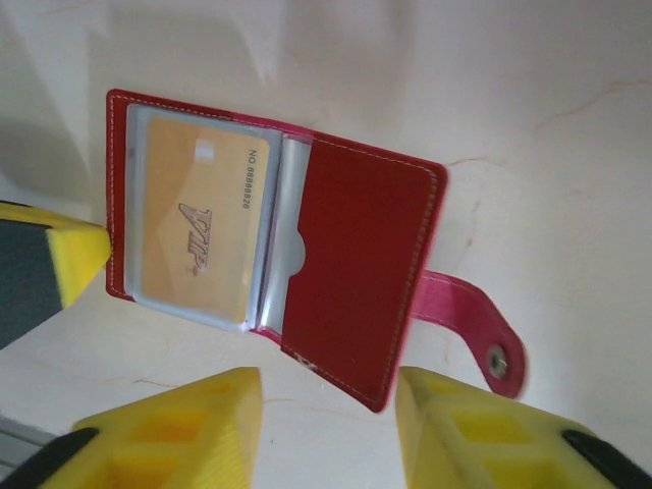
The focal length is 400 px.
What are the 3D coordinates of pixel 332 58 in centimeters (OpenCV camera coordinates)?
(0.3, -7.4, 15.8)

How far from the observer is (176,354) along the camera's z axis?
21.9cm

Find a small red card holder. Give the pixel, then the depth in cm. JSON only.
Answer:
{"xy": [357, 256], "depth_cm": 16.2}

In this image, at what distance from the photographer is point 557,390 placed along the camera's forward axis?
18.2cm

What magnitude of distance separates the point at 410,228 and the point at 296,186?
0.052 meters

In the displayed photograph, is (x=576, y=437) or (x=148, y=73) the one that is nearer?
(x=576, y=437)

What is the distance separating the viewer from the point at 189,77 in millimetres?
171

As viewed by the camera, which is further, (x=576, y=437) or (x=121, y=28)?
(x=121, y=28)

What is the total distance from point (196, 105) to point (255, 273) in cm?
7.8

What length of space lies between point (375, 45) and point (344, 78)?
0.055ft

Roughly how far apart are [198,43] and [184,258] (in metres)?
0.093

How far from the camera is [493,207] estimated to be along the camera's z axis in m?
0.163

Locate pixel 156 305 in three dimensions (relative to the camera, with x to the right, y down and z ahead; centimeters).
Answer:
(-8.1, 2.9, 19.4)

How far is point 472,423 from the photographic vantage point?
7.1 centimetres

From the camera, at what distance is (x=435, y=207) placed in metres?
0.145

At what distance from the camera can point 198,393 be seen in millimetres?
76

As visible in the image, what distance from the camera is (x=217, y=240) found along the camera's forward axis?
180mm

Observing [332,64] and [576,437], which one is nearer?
[576,437]

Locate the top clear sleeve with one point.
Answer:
[290, 195]
